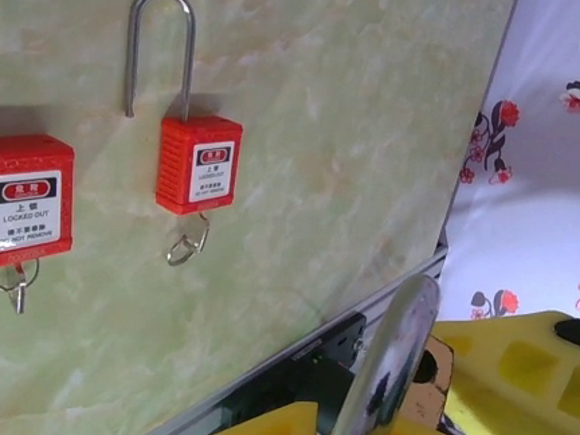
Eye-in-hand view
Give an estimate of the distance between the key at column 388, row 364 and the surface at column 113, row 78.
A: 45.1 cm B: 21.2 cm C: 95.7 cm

B

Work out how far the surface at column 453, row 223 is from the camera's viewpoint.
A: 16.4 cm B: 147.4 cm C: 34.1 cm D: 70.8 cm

D

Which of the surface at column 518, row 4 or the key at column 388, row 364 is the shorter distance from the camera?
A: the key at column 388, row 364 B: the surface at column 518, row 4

A

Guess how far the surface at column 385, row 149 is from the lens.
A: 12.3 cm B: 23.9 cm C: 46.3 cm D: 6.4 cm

C

